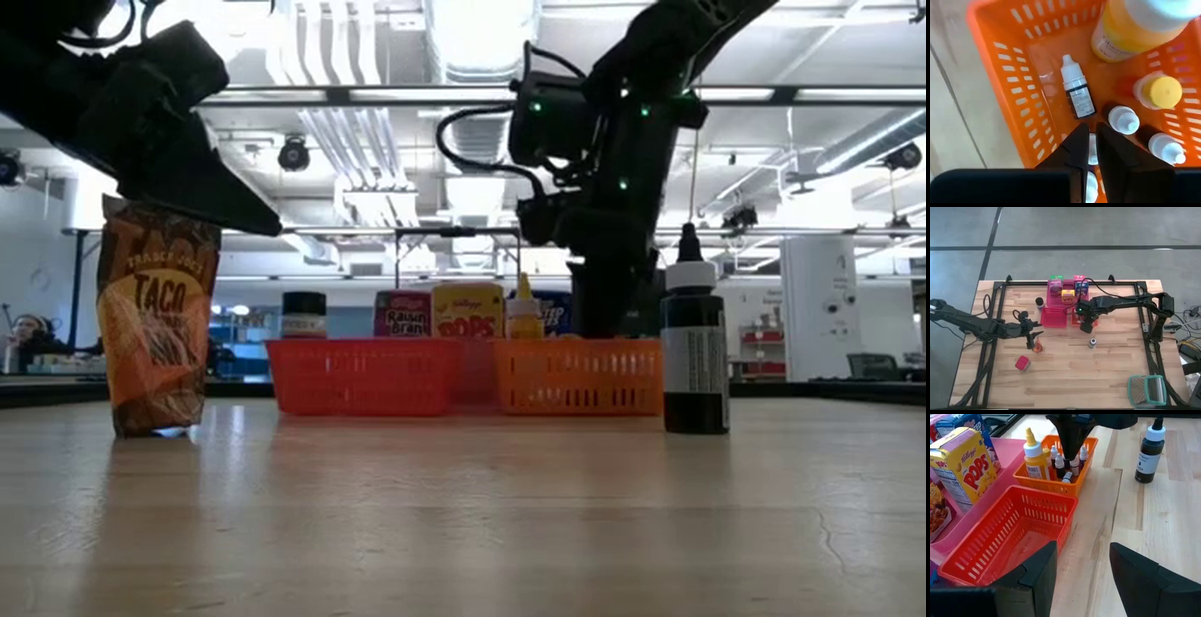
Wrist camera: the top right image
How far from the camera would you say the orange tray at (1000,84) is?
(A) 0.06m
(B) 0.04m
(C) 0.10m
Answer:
(C) 0.10m
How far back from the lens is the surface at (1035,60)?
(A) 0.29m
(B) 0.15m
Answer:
(B) 0.15m
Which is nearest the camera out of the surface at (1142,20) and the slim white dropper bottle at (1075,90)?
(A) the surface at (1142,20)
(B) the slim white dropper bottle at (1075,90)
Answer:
(A) the surface at (1142,20)
